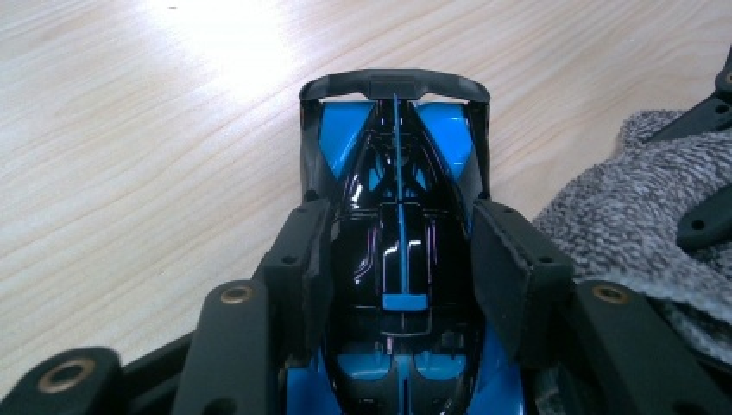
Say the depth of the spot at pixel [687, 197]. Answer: Approx. 10.6 cm.
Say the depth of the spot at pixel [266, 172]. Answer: Approx. 15.9 cm.
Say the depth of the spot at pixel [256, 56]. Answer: Approx. 19.6 cm.
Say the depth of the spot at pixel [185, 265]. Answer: Approx. 13.8 cm.
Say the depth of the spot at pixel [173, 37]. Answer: Approx. 20.3 cm.
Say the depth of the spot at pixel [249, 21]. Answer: Approx. 21.1 cm.
